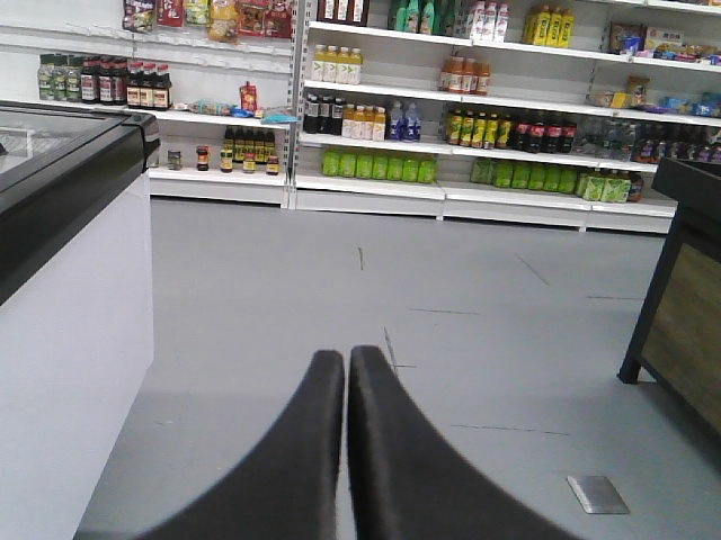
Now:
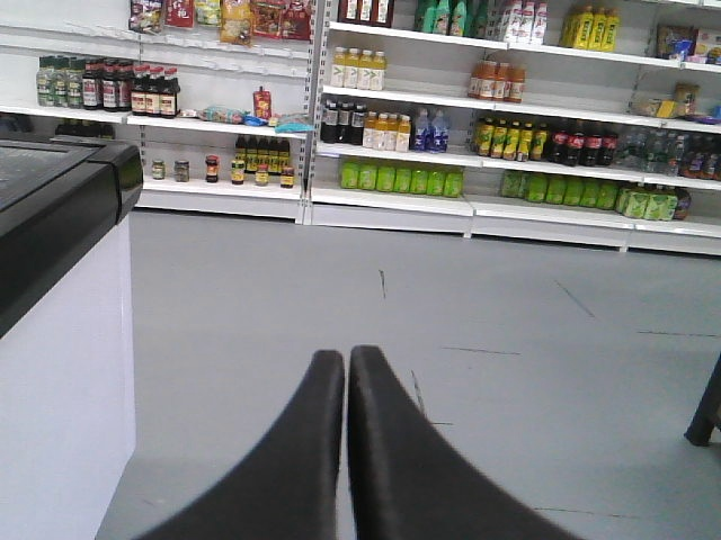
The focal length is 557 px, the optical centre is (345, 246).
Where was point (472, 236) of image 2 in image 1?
[444, 219]
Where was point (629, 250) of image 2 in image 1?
[587, 230]
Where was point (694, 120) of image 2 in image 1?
[644, 110]
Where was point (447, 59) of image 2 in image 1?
[418, 55]
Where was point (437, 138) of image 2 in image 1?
[410, 128]
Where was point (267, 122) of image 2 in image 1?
[253, 114]
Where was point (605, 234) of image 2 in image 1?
[565, 215]
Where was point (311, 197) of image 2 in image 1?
[295, 183]
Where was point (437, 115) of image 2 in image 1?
[410, 107]
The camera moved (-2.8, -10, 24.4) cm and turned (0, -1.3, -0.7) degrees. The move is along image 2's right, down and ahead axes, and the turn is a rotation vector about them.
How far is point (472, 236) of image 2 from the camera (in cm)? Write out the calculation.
Match in image 1: (444, 219)
Lens distortion: small
With the camera's turn undone = (444, 219) rotated by (0, 1.3, 0.7) degrees = (457, 220)
Shift in y = 220 - 236 = -16 px
Pixels from centre = 220 - 246 = -26 px
Depth = (focal length · move down - pixels from centre · move ahead) / shift = (557 · (-10) - (-26) · 24.4) / (-16) = (-5570 - (-634.4)) / (-16) = -4935.6 / (-16) = 308.5 cm
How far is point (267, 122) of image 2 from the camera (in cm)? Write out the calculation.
Match in image 1: (253, 114)
Lens distortion: small
With the camera's turn undone = (253, 114) rotated by (0, 1.3, 0.7) degrees = (268, 113)
Shift in y = 113 - 122 = -9 px, too small to triangulate
Depth ≈ 290.6 cm
